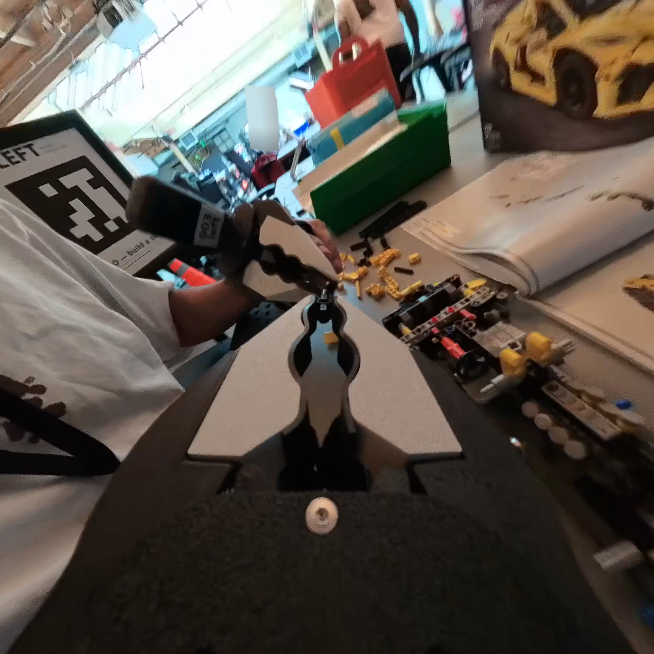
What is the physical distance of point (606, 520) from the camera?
0.12 meters

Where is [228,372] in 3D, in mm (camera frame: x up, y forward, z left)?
(-14, 87, 31)

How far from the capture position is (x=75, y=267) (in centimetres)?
34.2

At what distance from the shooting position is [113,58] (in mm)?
4010

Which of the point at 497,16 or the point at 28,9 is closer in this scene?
the point at 497,16

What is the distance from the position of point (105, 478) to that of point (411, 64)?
6.208ft

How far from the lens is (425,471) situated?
0.06m

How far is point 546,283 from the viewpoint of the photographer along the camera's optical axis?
22.1cm

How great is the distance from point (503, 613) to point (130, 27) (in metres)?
5.35

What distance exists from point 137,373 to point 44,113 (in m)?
6.47

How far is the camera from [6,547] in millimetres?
180

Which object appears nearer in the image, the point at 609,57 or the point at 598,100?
the point at 609,57

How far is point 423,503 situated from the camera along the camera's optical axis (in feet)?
0.17

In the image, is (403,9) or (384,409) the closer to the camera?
(384,409)

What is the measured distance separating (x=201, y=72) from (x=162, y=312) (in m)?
6.25

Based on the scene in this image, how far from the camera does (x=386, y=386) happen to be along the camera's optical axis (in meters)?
0.08

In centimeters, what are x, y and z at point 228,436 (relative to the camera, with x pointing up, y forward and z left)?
(-2.7, 6.8, 2.4)

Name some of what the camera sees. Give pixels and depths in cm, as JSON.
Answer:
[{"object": "open instruction book", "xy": [530, 226], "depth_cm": 24.8}, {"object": "table", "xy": [470, 155], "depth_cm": 51.6}]
